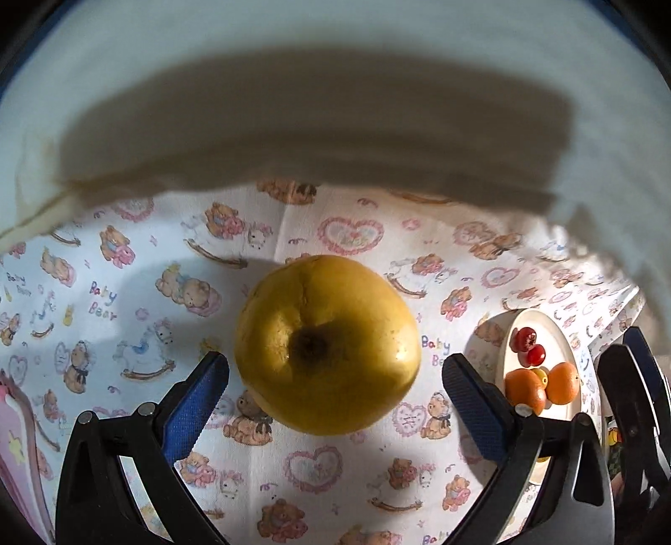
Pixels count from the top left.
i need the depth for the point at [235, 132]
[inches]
The depth is 3.4 in.
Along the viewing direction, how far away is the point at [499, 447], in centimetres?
Somewhere near 5.4 cm.
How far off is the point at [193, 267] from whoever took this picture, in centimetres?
The camera is 14.7 cm from the point at [193, 267].
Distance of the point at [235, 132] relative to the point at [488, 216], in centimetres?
It's about 13.0 cm.
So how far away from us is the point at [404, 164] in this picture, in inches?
It's 3.9 in away.
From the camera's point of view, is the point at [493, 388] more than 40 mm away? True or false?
True.
